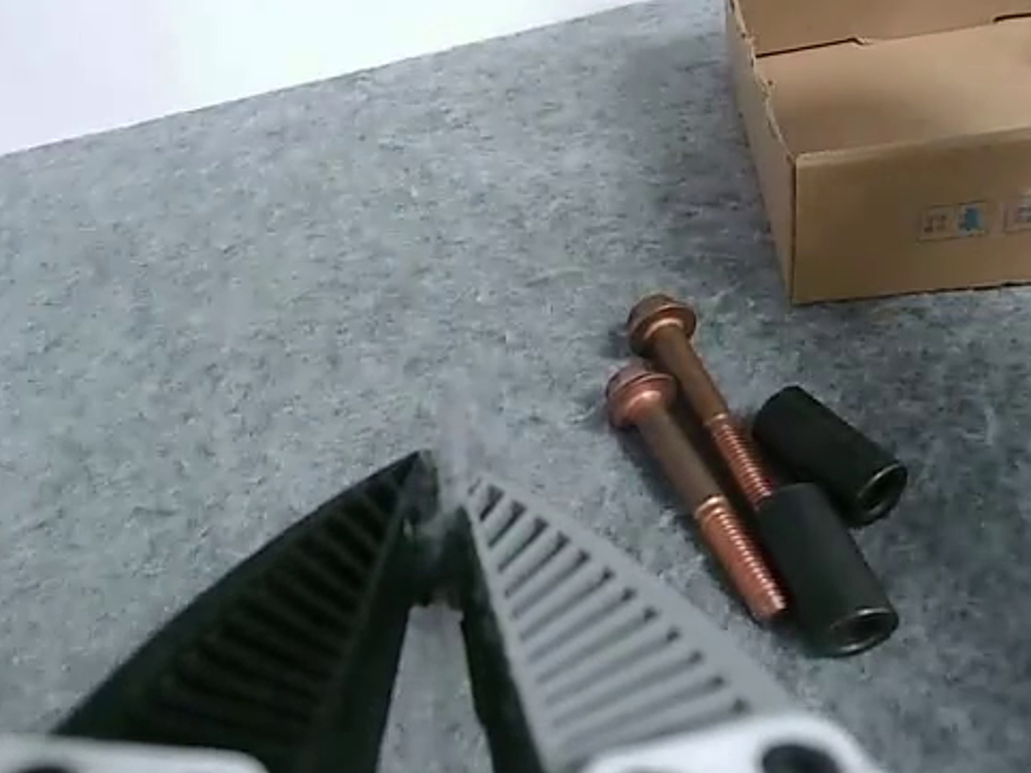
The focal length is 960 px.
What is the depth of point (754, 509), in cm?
22.3
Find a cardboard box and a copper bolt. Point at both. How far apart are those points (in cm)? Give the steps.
Cardboard box: pixel (931, 150), depth ≈ 23.8 cm
Copper bolt: pixel (643, 391), depth ≈ 24.6 cm
Difference in the image plane ≈ 9.2 cm
Depth difference = 24.6 − 23.8 = 0.8 cm
Distance = √(difference in the image plane² + depth difference²) = √(9.2² + 0.8²) = 9.2 cm
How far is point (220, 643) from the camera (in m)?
0.092
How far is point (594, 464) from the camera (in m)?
0.247
